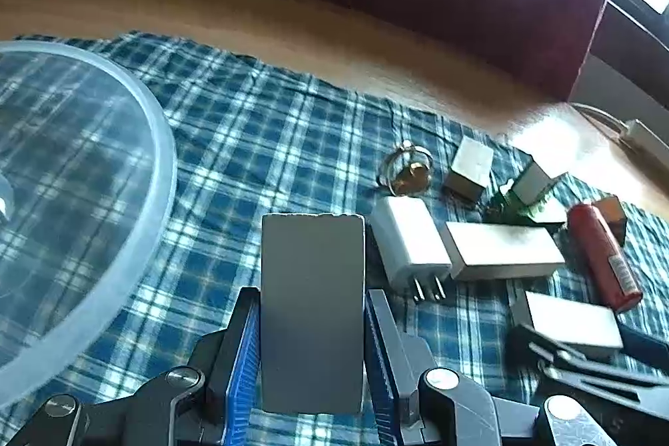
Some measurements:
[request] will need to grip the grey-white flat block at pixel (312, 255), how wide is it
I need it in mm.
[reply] 29 millimetres.
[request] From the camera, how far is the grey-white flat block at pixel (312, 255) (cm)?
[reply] 10.9 centimetres.
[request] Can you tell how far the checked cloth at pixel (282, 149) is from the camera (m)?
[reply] 0.249 metres.
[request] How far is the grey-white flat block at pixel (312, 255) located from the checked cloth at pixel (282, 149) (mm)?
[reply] 147 millimetres.
